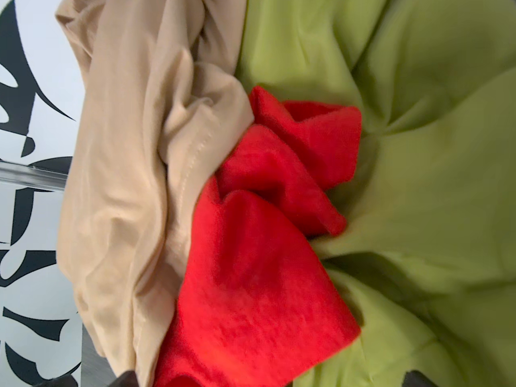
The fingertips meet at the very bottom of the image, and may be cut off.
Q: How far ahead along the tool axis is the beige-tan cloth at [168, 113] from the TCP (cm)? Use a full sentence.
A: The remaining forward travel before the fingers are even with the beige-tan cloth at [168, 113] is 9 cm.
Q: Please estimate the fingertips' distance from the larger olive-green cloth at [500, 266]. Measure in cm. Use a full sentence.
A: Measured from the fingertips, the larger olive-green cloth at [500, 266] is 9 cm away.
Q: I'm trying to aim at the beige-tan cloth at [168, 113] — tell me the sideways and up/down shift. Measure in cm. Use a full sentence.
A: To center the beige-tan cloth at [168, 113] on the tool axis, the gripper moves 5 cm left and 7 cm up.
